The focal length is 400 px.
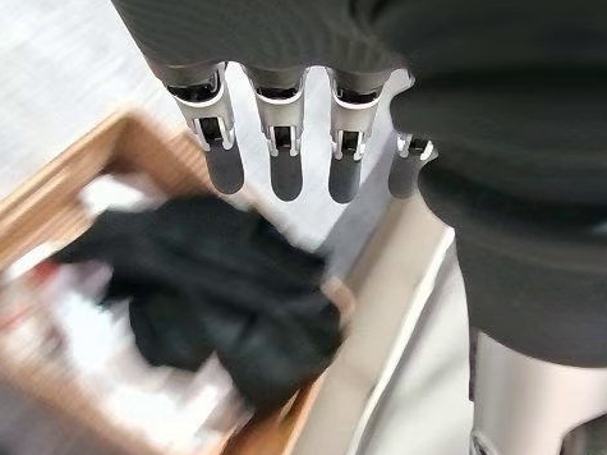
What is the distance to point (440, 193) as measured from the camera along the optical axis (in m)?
0.072

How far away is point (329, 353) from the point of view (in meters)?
0.505

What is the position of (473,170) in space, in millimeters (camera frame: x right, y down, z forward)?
(28, -9, 67)

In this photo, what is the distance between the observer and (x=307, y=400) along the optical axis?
1.538 feet

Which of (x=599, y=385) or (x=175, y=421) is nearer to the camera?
(x=599, y=385)

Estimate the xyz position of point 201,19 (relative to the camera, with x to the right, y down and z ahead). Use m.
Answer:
(-0.019, -0.038, 0.080)

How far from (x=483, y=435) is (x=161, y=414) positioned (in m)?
0.433

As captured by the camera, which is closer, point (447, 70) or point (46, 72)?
point (447, 70)

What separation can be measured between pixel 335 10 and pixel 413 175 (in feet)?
0.394

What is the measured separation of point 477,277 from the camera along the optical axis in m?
0.077

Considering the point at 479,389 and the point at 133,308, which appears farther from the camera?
the point at 133,308

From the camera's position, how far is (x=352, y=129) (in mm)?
168

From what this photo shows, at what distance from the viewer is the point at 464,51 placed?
0.187ft

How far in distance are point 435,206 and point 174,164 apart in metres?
0.500

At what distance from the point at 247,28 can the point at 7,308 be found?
482 mm

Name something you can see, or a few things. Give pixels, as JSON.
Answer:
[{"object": "black garment", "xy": [216, 300]}]

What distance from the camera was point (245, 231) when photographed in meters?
0.517

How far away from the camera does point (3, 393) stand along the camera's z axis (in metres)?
0.436
